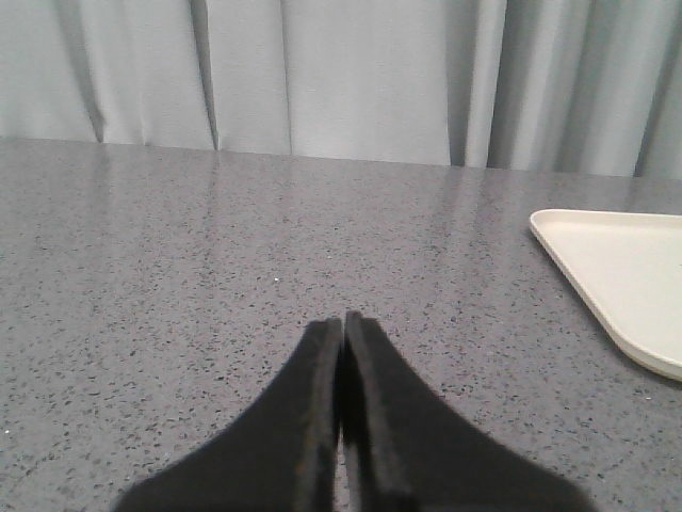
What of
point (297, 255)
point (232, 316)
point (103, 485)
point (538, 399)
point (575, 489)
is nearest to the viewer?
point (575, 489)

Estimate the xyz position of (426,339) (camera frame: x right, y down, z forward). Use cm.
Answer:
(4.5, 5.8, 28.0)

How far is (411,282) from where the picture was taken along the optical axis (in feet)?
1.117

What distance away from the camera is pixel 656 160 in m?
0.648

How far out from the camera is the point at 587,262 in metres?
0.374

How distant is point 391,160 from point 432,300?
32.7 cm

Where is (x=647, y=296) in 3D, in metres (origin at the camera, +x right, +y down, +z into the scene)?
(0.193, 0.040, 0.333)

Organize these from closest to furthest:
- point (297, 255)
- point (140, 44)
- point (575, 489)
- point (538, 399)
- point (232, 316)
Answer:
point (575, 489) → point (538, 399) → point (232, 316) → point (297, 255) → point (140, 44)

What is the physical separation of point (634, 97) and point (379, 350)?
60.5 cm

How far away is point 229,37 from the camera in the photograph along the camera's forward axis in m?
0.563

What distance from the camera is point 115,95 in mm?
610

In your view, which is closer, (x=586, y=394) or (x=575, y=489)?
(x=575, y=489)

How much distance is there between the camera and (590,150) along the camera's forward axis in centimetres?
62.8

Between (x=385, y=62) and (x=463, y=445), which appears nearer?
(x=463, y=445)

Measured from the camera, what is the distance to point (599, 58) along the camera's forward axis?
1.968ft

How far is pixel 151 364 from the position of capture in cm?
25.0

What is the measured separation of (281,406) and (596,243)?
1.275 ft

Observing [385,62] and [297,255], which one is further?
[385,62]

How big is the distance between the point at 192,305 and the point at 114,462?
113 mm

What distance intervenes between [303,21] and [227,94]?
0.117m

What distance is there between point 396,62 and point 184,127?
0.256 metres

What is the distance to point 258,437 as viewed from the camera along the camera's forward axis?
71 millimetres

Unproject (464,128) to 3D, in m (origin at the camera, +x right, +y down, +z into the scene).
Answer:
(0.145, -0.123, 0.621)
